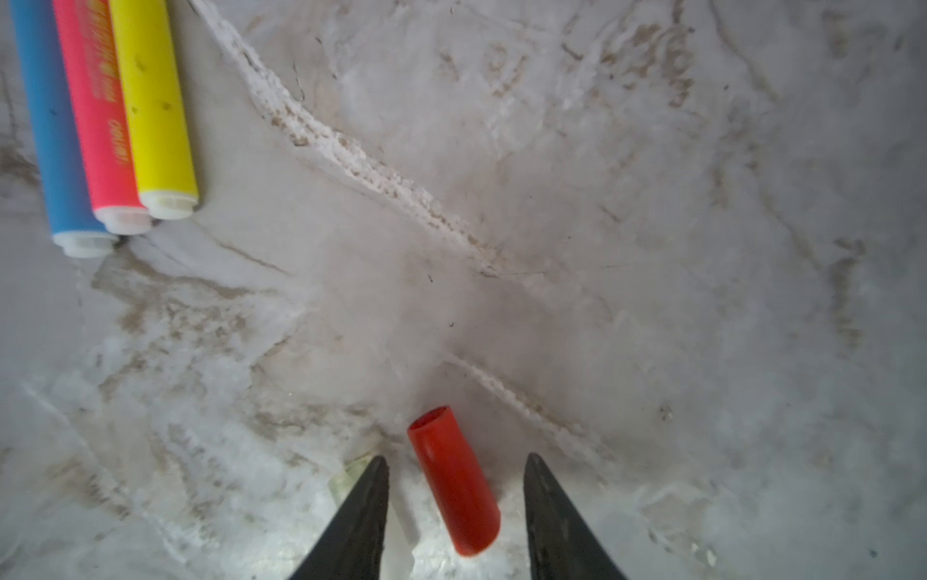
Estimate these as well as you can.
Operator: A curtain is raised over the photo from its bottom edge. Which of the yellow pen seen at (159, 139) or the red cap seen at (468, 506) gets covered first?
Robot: the red cap
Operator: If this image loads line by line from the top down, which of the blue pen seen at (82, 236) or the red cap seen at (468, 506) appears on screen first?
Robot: the blue pen
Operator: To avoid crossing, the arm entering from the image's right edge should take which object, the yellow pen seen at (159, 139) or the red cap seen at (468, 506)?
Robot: the red cap
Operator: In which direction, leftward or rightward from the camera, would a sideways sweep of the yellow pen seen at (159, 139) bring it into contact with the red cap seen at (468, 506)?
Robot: rightward
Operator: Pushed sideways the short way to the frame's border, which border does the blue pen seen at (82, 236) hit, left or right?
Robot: left
